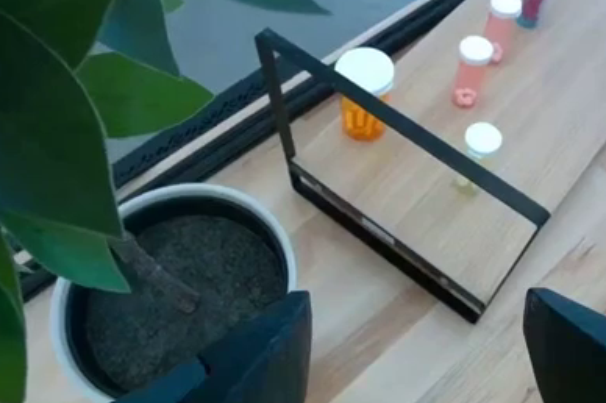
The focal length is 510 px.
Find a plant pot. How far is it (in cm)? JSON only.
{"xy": [181, 210], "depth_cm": 31.4}
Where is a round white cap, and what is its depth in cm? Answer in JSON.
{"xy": [364, 64], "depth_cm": 38.7}
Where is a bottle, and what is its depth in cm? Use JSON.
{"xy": [477, 49], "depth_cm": 40.3}
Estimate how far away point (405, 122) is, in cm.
27.8
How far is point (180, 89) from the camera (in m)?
0.107
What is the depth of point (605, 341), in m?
0.078
